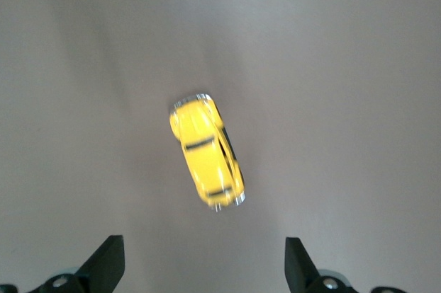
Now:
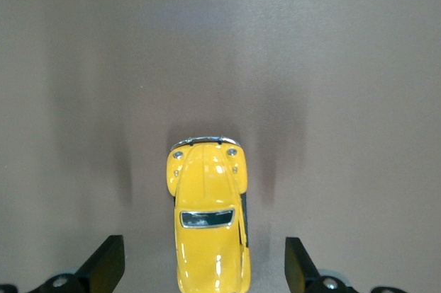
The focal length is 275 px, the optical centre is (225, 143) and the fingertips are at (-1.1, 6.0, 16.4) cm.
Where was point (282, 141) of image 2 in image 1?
[233, 85]
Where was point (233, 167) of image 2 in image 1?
[208, 111]
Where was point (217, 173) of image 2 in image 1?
[199, 117]
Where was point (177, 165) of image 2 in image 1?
[176, 120]
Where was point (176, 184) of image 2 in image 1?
[178, 131]
